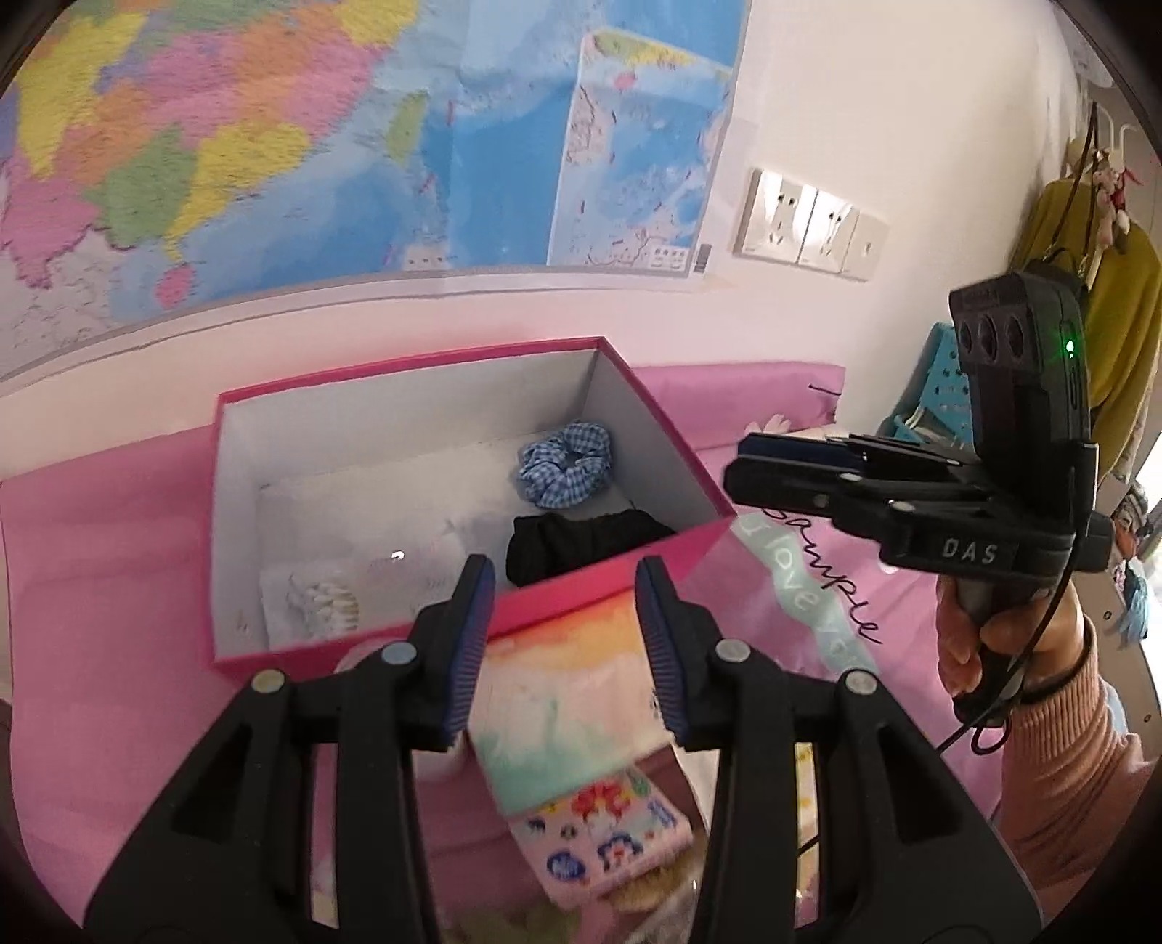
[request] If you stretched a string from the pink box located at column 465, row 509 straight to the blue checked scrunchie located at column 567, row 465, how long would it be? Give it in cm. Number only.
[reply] 8.1
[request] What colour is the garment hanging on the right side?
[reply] Mustard yellow or olive
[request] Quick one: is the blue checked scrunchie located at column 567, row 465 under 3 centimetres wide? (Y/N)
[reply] N
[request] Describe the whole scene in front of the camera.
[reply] An open box with a few soft items inside sits on a cloth-covered surface against a wall, with a large map and wall sockets above it. Dark gripper jaws reach in from the bottom, and a person's hand holds another gripper device on the right. Some small patterned items lie in front of the box.
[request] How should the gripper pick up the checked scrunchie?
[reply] Pinch the fabric gently and lift
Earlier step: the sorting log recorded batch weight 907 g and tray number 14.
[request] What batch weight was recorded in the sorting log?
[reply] 907 g
